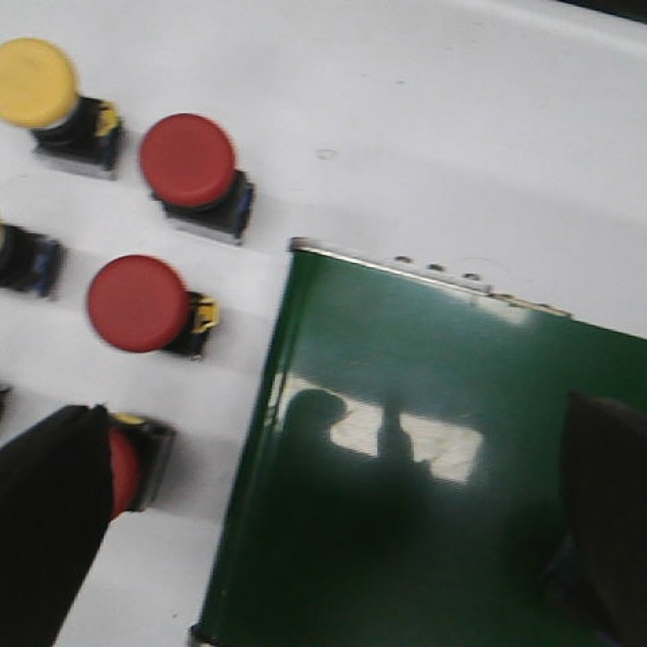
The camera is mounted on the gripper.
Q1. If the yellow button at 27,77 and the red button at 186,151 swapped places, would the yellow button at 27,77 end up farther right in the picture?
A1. Yes.

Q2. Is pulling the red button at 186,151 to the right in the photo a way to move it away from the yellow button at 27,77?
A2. Yes.

